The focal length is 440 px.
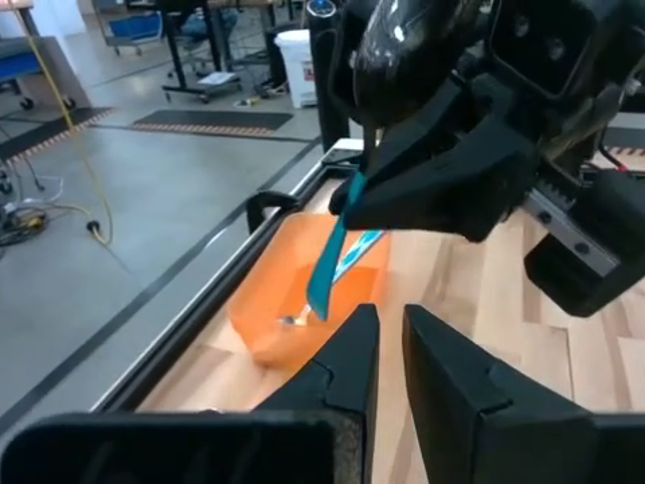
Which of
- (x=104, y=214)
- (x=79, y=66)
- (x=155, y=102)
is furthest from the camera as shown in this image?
(x=79, y=66)

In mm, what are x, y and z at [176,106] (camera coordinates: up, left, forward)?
(1314, 1408, 4330)

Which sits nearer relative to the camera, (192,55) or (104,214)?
(104,214)

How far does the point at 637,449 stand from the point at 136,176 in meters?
3.290

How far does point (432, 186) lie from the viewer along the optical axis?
0.175 m

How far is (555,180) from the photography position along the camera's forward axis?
182mm

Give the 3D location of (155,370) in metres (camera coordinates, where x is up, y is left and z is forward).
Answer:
(-0.119, 0.154, 0.412)

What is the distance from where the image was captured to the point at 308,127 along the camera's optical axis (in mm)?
3532

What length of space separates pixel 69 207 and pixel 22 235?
12.17 inches

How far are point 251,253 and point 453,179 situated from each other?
15.99 inches

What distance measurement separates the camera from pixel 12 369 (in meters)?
1.643

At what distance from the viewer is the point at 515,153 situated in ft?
0.558

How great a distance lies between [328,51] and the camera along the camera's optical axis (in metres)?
1.750

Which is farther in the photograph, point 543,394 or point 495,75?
point 495,75

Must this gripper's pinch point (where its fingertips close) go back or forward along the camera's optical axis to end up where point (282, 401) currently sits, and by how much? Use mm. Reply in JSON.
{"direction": "back", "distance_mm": 48}

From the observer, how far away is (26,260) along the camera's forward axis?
2.262 metres

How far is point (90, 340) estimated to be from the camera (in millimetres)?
1722

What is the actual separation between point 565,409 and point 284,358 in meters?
0.356

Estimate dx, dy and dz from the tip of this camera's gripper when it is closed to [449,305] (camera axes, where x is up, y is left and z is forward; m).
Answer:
(-0.048, -0.118, 0.347)

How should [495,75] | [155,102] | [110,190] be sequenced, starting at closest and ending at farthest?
[495,75] → [110,190] → [155,102]

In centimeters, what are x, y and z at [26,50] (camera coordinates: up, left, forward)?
(163.2, 251.5, 385.9)

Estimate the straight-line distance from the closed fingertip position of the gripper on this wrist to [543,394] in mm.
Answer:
50

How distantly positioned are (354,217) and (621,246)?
10.8 cm

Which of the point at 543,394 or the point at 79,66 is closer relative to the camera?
the point at 543,394

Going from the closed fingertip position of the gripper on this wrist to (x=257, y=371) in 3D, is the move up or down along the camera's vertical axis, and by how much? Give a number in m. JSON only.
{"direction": "down", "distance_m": 0.102}

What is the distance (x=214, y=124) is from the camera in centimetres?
379.3

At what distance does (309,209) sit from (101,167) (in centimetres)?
303.2
